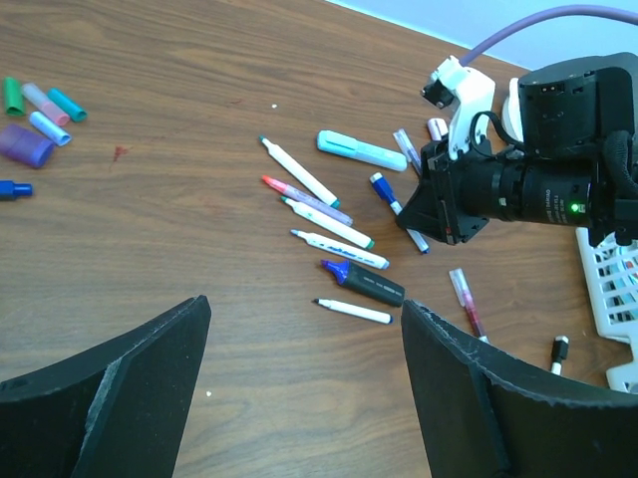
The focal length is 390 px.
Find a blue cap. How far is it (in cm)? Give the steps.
Pixel: (382, 186)
Endpoints: (373, 174), (392, 202)
Apparent size = √((392 - 373)² + (202 - 174)²) = 34 px
Actual size ≈ 4.0 cm
Distance from the camera = focal length · actual size / apparent size = 390 · 4.0 / 34 = 45.9 cm
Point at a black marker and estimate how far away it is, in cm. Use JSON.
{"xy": [353, 278], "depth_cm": 38.7}
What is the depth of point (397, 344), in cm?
40.2
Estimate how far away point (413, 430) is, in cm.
37.5
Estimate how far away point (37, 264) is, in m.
0.291
